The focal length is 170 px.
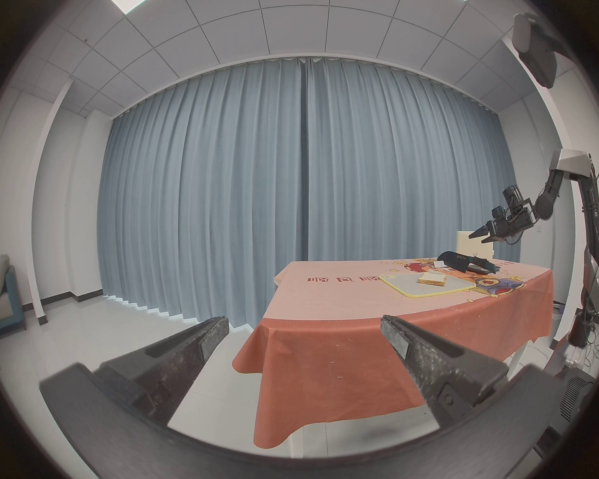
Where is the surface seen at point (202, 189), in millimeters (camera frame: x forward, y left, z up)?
(1309, 882, 451)

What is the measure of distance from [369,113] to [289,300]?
5.639 feet

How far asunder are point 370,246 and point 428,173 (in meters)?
0.920

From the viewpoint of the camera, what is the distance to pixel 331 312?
28.1 centimetres

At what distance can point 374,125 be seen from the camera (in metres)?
1.209

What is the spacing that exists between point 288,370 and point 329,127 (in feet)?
5.150

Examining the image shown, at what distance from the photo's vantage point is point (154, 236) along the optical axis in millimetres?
1342

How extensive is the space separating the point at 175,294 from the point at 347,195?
74.96 inches

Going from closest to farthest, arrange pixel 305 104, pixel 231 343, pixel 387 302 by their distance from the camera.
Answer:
pixel 387 302 < pixel 231 343 < pixel 305 104

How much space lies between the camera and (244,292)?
1.366m

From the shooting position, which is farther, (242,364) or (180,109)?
(180,109)

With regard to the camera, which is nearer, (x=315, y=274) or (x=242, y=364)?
(x=242, y=364)

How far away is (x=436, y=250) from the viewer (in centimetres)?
125.2

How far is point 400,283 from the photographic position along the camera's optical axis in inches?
16.19

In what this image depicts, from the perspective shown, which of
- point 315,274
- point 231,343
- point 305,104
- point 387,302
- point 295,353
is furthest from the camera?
point 305,104

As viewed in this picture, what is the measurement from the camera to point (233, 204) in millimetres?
1305

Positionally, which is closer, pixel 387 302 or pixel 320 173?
pixel 387 302

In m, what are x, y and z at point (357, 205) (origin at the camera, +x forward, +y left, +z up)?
(1.254, -0.471, 0.271)

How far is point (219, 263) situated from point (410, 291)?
1403mm

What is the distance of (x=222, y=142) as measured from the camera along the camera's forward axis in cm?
128.3

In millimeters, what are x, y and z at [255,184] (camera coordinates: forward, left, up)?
(1281, 364, 455)

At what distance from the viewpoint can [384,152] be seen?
1232 millimetres

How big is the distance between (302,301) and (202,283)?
54.89 inches
